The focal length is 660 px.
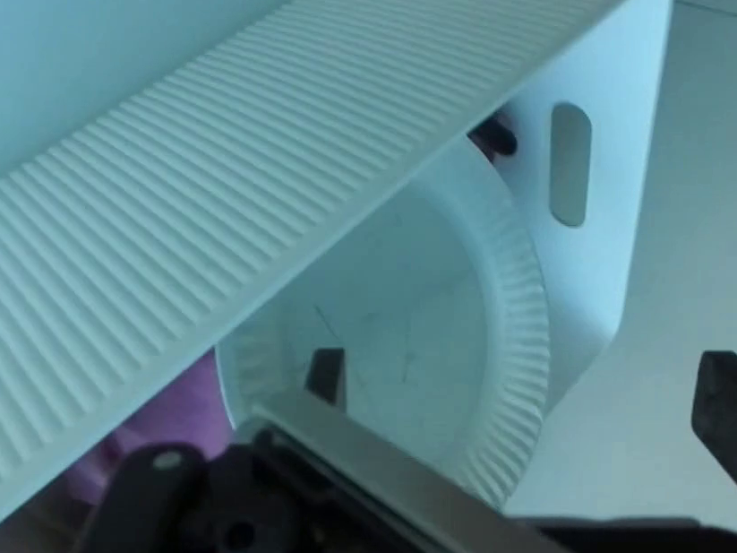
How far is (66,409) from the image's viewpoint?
0.19 m

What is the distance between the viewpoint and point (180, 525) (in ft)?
0.30

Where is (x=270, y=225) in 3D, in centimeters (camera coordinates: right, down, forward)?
(-3.3, -1.8, 22.7)

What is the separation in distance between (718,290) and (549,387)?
208 millimetres

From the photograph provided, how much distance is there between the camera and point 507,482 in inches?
17.27

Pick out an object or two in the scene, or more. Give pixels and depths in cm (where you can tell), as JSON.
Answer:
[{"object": "ribbed box", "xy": [183, 214], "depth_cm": 24.2}, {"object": "fluted plate", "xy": [423, 312]}]

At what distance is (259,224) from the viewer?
0.23 metres

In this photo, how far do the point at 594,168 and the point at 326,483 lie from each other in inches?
13.90

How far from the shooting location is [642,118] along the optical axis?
13.96 inches

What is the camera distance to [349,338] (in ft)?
1.28

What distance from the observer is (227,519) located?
0.11 m

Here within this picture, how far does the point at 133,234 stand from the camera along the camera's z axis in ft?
0.79

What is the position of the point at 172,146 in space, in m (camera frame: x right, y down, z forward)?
(-0.080, -0.053, 0.274)

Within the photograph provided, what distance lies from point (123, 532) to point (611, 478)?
1.646ft

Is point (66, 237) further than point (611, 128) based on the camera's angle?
No

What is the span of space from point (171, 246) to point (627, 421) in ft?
1.42

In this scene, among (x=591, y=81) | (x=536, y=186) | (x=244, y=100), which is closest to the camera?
(x=244, y=100)

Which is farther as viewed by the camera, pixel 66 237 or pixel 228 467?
pixel 66 237
